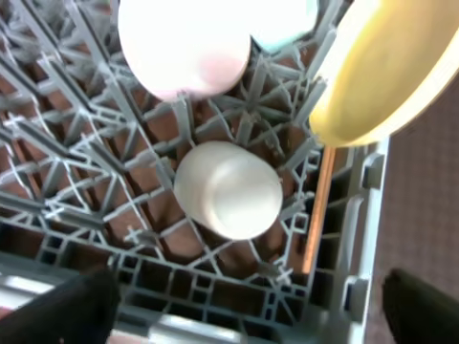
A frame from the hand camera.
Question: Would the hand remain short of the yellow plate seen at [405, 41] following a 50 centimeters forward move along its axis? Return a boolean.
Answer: False

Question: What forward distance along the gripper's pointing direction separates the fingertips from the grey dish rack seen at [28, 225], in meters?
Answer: Close to 0.149 meters.

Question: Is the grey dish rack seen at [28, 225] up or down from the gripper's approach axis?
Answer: It's down in the gripper's frame.

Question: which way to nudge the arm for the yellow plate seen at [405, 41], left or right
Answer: That's right.

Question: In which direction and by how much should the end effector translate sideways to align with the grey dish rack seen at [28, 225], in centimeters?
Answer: Maybe 19.3 centimeters left.

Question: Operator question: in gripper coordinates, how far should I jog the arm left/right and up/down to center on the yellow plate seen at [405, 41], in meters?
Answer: You'd move 0.127 meters right and 0.058 meters up.

